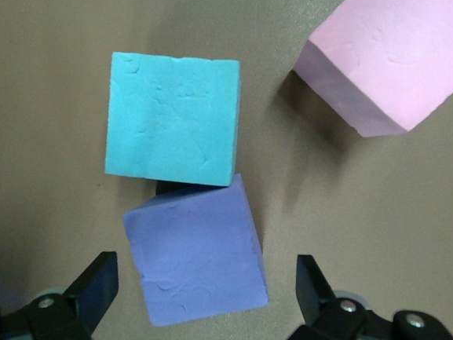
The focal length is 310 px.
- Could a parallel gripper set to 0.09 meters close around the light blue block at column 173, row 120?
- Yes
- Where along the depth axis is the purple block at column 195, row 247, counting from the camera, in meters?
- From where the picture was taken, the purple block at column 195, row 247 is about 0.146 meters away.
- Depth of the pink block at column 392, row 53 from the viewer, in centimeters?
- The pink block at column 392, row 53 has a depth from the camera of 13.6 centimeters.
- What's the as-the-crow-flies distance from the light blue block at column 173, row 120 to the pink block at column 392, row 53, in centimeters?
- The Euclidean distance from the light blue block at column 173, row 120 to the pink block at column 392, row 53 measures 10.5 centimeters.
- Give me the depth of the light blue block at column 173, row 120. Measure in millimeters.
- Along the camera's viewing axis, the light blue block at column 173, row 120 is 144 millimeters out.
